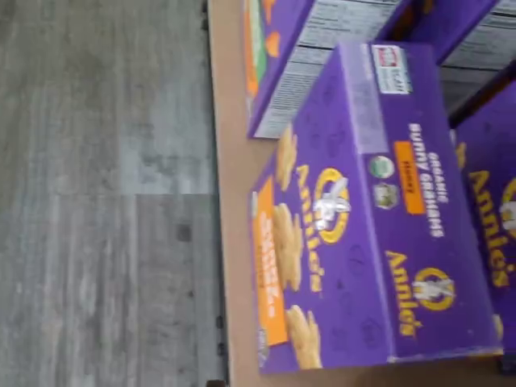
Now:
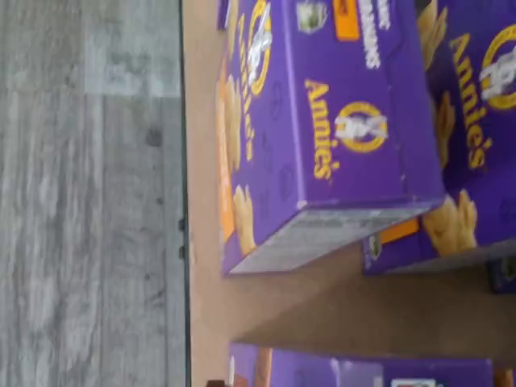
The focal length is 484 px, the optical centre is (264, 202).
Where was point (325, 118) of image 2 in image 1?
[405, 283]
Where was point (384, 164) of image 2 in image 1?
[455, 320]
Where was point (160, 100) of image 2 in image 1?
[189, 197]
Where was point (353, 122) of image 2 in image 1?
[427, 285]
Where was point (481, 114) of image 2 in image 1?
[503, 241]
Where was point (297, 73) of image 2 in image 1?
[380, 245]
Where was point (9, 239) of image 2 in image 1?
[51, 339]
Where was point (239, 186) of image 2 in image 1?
[296, 306]
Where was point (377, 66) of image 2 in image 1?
[441, 235]
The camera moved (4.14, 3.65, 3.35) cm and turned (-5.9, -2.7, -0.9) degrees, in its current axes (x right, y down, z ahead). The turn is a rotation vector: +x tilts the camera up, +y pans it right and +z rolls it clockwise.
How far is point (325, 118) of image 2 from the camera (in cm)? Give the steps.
Same point in image 1: (405, 283)
Lens distortion: small
Corrected for the turn = (405, 283) rotated by (5.9, 2.7, 0.9) degrees = (427, 236)
Disparity in y = 236 - 118 = 118 px
Pixels from centre = 236 - 202 = 34 px
Depth = (focal length * move down - pixels from centre * move ahead) / disparity = (484 * 3.65 - 34 * 3.35) / 118 = (1766.6 - 113.9) / 118 = 1652.7 / 118 = 14.0 cm
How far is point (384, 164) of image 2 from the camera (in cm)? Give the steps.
Same point in image 1: (455, 320)
Lens distortion: small
Corrected for the turn = (455, 320) rotated by (5.9, 2.7, 0.9) degrees = (476, 273)
Disparity in y = 273 - 164 = 109 px
Pixels from centre = 273 - 202 = 71 px
Depth = (focal length * move down - pixels from centre * move ahead) / disparity = (484 * 3.65 - 71 * 3.35) / 109 = (1766.6 - 237.85) / 109 = 1528.75 / 109 = 14.0 cm
